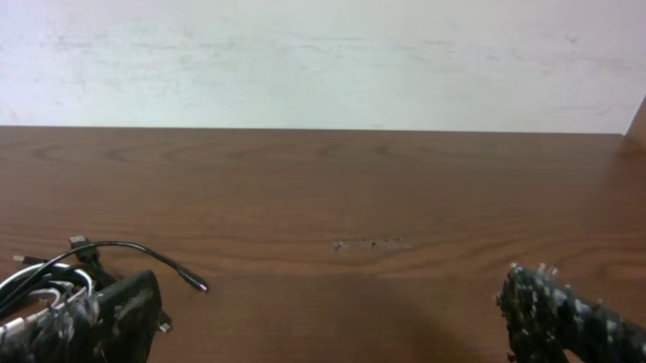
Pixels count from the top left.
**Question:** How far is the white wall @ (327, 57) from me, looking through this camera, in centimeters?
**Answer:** About 54.2 cm from the camera.

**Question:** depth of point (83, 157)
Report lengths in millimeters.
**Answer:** About 514 mm.

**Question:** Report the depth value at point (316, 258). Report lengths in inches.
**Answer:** 13.5 in.

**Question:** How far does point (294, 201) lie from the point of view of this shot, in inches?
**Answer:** It's roughly 16.7 in from the lens.

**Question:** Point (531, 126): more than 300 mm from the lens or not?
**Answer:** yes

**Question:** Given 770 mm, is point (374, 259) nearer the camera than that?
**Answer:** yes

